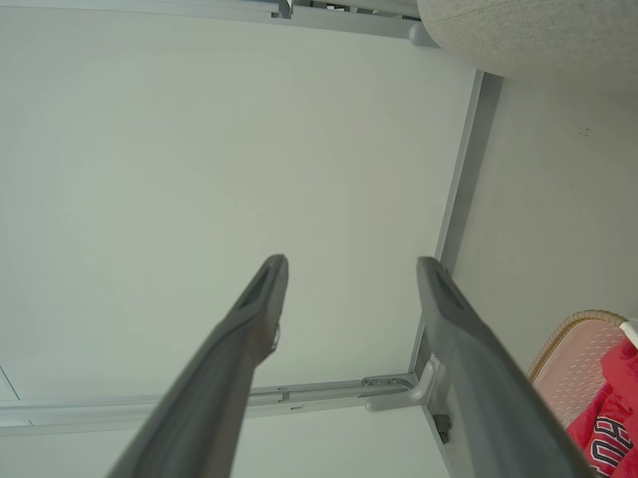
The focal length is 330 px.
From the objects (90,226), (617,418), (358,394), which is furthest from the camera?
(358,394)

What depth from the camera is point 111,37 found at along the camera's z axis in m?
0.566

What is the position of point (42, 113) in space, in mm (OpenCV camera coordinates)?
(-509, -232, 610)

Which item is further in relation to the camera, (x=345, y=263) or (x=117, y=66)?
(x=345, y=263)

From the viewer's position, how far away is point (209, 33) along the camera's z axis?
574 millimetres

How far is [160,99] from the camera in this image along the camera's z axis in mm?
619

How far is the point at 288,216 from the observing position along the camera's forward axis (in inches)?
29.36

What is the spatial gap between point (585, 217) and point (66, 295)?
1078 mm

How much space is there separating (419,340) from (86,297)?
34.88 inches

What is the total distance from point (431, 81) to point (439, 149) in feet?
0.458

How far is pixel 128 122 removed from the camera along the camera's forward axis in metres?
0.634

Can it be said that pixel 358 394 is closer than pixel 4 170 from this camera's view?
No

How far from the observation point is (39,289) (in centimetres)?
78.4

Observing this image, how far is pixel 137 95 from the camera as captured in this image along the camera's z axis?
61.5 centimetres

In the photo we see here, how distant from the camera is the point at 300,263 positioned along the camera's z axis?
0.807m

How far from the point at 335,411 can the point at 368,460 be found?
0.459ft

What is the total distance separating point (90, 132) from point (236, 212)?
12.17 inches

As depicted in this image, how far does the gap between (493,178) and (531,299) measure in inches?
10.79

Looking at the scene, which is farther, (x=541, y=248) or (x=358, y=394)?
(x=358, y=394)

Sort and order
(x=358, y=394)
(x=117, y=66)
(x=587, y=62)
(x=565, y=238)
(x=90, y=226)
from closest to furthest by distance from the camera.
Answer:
1. (x=587, y=62)
2. (x=565, y=238)
3. (x=117, y=66)
4. (x=90, y=226)
5. (x=358, y=394)

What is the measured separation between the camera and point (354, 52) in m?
0.593

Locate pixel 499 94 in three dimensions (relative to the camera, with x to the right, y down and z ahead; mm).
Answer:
(376, -302, 647)

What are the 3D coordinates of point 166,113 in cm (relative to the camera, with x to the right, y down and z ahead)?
(-28.8, -23.8, 63.2)
